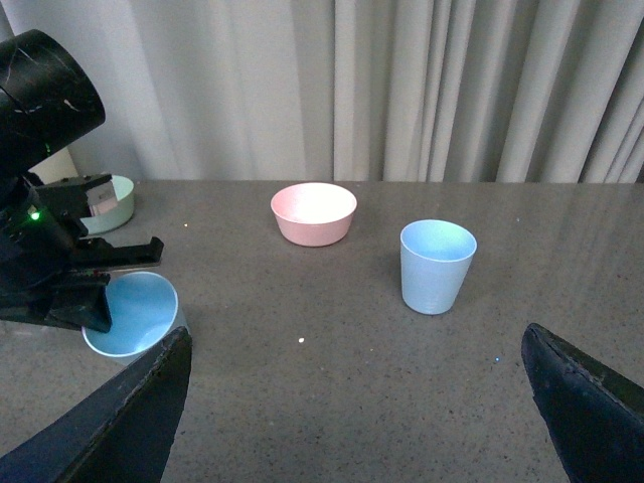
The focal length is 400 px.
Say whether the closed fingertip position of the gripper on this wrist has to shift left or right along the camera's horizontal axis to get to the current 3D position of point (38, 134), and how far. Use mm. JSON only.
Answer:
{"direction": "left", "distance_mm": 162}

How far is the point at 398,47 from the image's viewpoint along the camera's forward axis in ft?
1.940

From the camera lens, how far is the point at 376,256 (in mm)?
536

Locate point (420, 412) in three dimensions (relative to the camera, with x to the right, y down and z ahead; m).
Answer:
(0.084, 0.142, 0.342)

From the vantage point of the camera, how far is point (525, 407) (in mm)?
345

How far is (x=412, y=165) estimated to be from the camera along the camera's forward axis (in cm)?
70.3

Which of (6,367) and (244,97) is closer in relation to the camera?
(6,367)

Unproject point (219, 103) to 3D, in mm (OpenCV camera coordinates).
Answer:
(-175, -244, 681)

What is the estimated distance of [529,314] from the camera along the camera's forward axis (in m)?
0.440

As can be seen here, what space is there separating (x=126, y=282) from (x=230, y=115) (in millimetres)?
426

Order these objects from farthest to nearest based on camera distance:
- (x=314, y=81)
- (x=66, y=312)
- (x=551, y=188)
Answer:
(x=551, y=188) → (x=314, y=81) → (x=66, y=312)

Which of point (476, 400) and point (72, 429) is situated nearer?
point (72, 429)

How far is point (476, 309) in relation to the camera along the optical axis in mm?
448

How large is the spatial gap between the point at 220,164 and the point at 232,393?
0.500 metres

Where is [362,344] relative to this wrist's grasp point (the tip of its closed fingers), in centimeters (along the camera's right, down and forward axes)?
(3.3, 7.7, 30.5)

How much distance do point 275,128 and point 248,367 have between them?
43.5 cm

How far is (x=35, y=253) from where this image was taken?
0.834 feet

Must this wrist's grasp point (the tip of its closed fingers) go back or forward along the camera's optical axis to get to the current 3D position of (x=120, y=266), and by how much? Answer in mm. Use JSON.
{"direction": "forward", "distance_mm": 193}

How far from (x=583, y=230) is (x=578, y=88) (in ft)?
0.749

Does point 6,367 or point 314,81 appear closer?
point 6,367

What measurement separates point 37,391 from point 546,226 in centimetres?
66.0

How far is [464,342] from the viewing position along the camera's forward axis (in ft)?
1.335

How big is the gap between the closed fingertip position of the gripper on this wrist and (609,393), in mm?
53

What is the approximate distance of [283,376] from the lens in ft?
1.224

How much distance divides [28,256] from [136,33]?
48.5 cm

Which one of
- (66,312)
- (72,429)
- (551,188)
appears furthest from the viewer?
(551,188)

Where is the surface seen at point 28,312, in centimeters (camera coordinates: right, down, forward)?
(-21.1, 4.8, 28.6)
